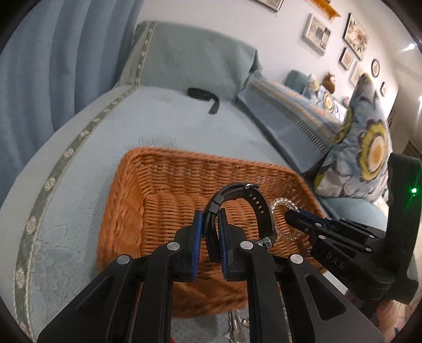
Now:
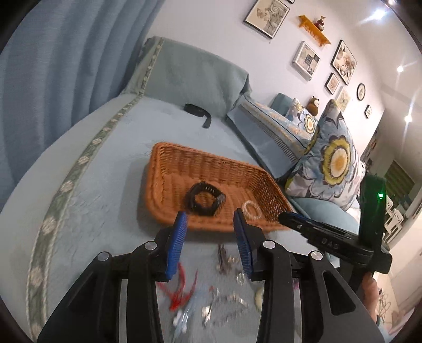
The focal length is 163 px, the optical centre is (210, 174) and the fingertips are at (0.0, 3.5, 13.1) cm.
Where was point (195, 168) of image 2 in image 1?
[194, 181]
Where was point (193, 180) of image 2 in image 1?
[192, 198]
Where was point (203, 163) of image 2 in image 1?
[205, 171]
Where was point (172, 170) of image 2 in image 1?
[160, 187]
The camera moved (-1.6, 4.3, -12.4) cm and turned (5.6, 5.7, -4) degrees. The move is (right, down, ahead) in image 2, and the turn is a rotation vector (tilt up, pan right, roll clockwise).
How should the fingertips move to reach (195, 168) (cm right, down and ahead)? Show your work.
Same point in image 1: (194, 181)
Lens distortion: small
With the camera's turn undone = (194, 181) rotated by (-5.6, -5.7, 4) degrees = (176, 196)
Shift in y = 196 − 168 = 28 px
Pixels from centre = 196 − 174 = 22 px
Depth = (focal length × move down − pixels from centre × move ahead) ÷ shift = (163 × 4.3 − 22 × (-12.4)) ÷ 28 = (700.9 − (-272.8)) ÷ 28 = 973.7 ÷ 28 = 34.8 cm
Right of the camera = (x − centre x) × depth ÷ focal length = (195 − 210) × 34.8 ÷ 163 = -3.2 cm
Down from the camera = (y − centre y) × depth ÷ focal length = (168 − 174) × 34.8 ÷ 163 = -1.3 cm
From the fingertips = (right, down, depth) − fingertips = (-3.2, -1.3, 34.8) − (0.0, 3.5, 13.1) = (-3.2, -4.8, 21.7) cm
Would closing now pinch that exact spot? no
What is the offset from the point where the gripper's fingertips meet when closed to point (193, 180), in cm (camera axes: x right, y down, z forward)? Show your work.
Same point in image 1: (192, 198)
Lens distortion: small
With the camera's turn undone = (192, 198) rotated by (-5.6, -5.7, 4) degrees = (173, 213)
Shift in y = 213 − 180 = 33 px
Pixels from centre = 213 − 174 = 39 px
Depth = (focal length × move down − pixels from centre × move ahead) ÷ shift = (163 × 4.3 − 39 × (-12.4)) ÷ 33 = (700.9 − (-483.6)) ÷ 33 = 1184.5 ÷ 33 = 35.9 cm
Right of the camera = (x − centre x) × depth ÷ focal length = (193 − 210) × 35.9 ÷ 163 = -3.7 cm
Down from the camera = (y − centre y) × depth ÷ focal length = (180 − 174) × 35.9 ÷ 163 = 1.3 cm
From the fingertips = (right, down, depth) − fingertips = (-3.7, 1.3, 35.9) − (0.0, 3.5, 13.1) = (-3.7, -2.2, 22.8) cm
Would closing now pinch that exact spot? no
